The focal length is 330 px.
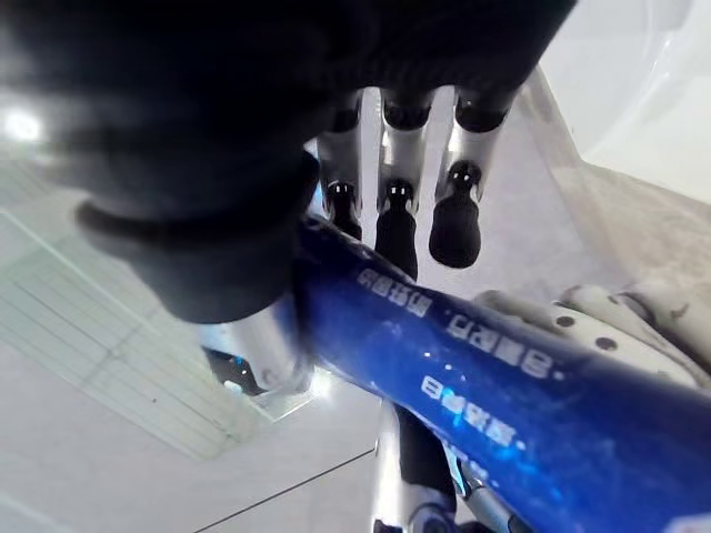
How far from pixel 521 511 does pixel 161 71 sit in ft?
0.324

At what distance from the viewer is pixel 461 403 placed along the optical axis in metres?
0.068

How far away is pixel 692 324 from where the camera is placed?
9.7 centimetres

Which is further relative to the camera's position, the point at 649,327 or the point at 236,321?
the point at 649,327

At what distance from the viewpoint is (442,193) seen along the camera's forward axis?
0.139m

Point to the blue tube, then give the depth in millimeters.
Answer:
(467, 368), 68 millimeters

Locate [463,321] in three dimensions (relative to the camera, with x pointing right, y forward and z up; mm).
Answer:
(26, 74, -9)

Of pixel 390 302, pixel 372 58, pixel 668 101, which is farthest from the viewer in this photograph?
pixel 668 101

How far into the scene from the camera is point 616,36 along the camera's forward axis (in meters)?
0.296

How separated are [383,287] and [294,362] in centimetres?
3.2

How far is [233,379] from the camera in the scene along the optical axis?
8.7 centimetres

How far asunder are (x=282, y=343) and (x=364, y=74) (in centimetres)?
6.2

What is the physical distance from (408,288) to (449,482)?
0.182 feet

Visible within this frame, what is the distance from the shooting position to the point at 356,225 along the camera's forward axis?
14.5 centimetres

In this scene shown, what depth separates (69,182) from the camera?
54mm

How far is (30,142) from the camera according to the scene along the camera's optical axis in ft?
0.164

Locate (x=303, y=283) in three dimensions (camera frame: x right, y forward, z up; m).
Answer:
(-0.011, 0.092, -0.001)

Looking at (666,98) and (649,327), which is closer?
(649,327)
